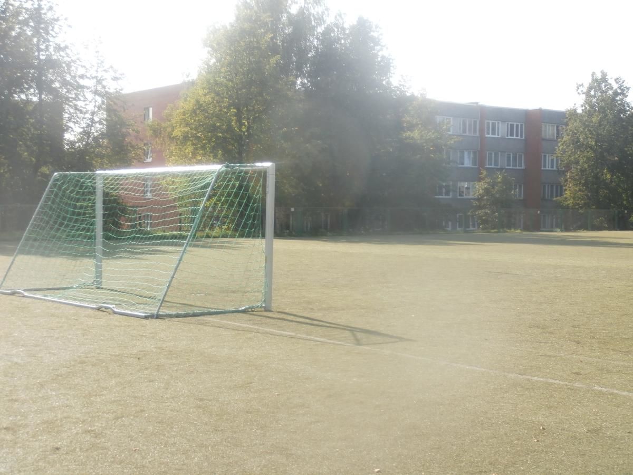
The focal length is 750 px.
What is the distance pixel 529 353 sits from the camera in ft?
24.3

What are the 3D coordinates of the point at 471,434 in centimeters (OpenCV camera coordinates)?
(96, 122, 468)

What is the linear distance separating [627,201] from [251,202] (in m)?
58.3

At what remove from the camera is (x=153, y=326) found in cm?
875

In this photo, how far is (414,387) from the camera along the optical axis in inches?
233

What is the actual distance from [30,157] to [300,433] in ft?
108

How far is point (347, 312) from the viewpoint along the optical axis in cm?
1034

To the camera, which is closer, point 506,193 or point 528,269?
point 528,269

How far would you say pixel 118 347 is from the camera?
7.40 m

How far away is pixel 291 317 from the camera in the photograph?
31.9 ft

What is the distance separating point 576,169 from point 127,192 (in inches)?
2226

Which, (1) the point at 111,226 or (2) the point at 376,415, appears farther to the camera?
(1) the point at 111,226

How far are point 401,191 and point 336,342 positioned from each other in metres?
42.6

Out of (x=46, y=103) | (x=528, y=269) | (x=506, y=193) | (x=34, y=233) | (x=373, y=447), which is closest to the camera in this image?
(x=373, y=447)

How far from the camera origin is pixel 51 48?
3447cm

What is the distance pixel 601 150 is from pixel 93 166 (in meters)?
45.9

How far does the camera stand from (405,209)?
49.2 meters

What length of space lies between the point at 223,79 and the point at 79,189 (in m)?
25.8

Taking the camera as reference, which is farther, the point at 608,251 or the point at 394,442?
the point at 608,251

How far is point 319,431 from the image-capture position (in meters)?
4.71

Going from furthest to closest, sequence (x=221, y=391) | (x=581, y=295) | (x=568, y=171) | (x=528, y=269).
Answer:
(x=568, y=171), (x=528, y=269), (x=581, y=295), (x=221, y=391)

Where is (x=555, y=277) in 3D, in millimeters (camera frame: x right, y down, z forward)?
(5098, 860, 16062)

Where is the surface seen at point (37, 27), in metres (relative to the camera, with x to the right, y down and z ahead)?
(-12.52, -9.42, 33.78)
